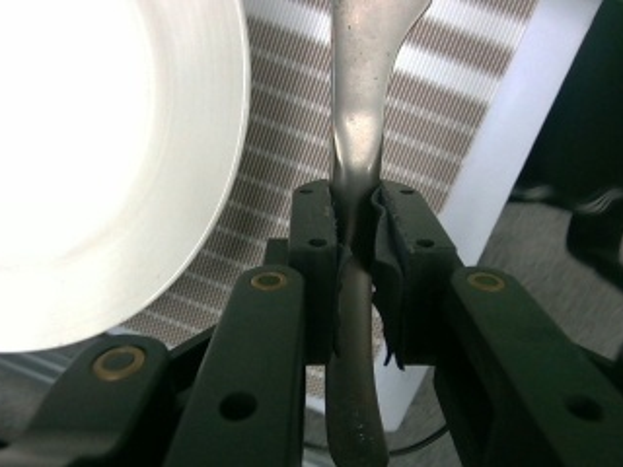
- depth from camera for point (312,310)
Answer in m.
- roughly 0.081 m
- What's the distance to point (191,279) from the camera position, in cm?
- roughly 19.8 cm
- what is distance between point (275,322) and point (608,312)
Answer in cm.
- roughly 63.9 cm
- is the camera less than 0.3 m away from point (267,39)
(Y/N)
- Y
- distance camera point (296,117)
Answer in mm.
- roughly 180 mm
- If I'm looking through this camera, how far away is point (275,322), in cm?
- roughly 6.5 cm
